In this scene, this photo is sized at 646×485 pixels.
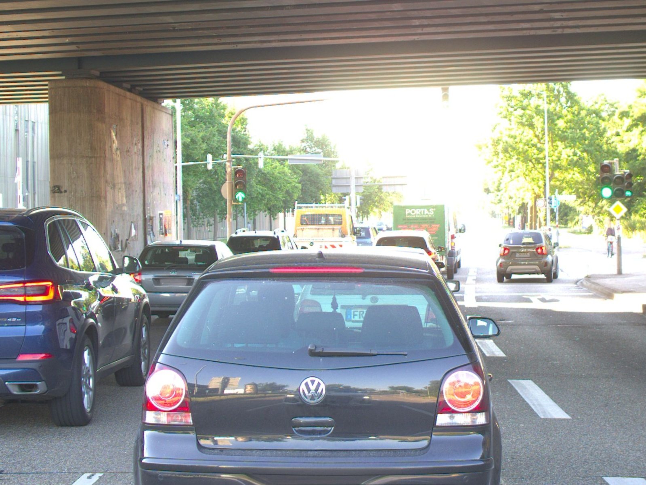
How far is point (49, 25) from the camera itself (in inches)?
924

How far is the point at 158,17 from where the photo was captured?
22.9m

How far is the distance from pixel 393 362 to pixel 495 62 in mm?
25781

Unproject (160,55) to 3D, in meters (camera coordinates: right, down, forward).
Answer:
(-3.53, -4.04, 30.21)

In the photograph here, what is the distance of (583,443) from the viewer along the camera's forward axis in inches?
407

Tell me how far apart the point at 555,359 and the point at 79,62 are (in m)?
16.6

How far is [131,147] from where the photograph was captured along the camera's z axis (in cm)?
3152

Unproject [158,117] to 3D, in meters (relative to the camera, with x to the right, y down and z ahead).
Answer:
(-4.09, -3.07, 34.34)

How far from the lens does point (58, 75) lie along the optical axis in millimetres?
31763

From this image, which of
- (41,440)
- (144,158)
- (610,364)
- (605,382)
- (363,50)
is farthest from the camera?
(144,158)

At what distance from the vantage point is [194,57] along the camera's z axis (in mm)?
29982

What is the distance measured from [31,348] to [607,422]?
15.6 feet

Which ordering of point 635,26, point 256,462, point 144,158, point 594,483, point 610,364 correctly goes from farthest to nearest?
1. point 144,158
2. point 635,26
3. point 610,364
4. point 594,483
5. point 256,462

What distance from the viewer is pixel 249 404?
5.63 m

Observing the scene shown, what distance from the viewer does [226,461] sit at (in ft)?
18.3

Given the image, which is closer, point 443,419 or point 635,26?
point 443,419

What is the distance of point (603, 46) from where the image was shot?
27.8 metres

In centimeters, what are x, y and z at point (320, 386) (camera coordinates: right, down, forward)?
(-1, 58, 559)

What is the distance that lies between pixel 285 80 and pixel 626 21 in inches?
438

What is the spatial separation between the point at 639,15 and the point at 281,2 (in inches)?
260

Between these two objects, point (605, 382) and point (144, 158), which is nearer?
point (605, 382)

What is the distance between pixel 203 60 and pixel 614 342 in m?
13.2

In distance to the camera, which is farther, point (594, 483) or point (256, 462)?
point (594, 483)
